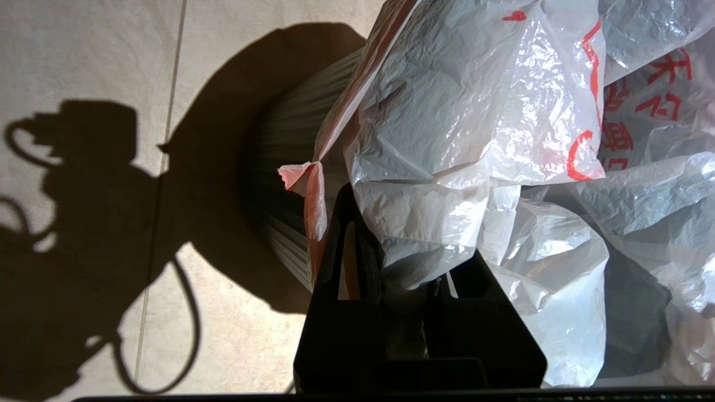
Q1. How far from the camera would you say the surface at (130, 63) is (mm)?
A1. 315 mm

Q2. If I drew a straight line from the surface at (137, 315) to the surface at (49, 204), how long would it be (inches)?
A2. 4.7 in

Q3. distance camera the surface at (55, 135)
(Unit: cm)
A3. 29.7 cm

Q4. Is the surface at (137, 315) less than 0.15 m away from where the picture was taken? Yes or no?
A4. no

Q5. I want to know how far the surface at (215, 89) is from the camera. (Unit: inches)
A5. 13.6 in

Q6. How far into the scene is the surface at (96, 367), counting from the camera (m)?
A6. 0.325 m

